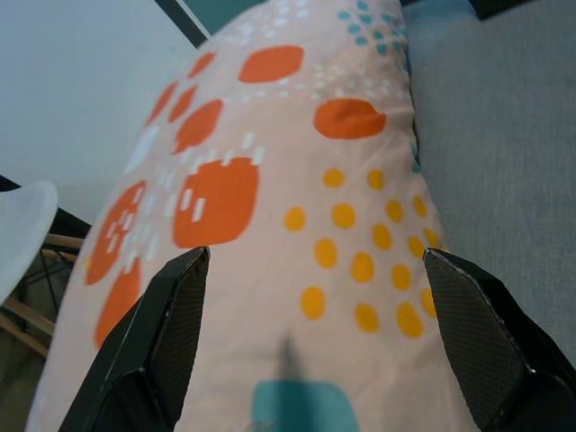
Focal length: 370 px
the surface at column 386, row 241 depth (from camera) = 0.19 metres.
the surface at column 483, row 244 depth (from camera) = 0.25 metres.
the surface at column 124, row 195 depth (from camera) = 0.31 metres.
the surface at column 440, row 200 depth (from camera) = 0.29 metres.
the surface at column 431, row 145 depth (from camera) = 0.33 metres.
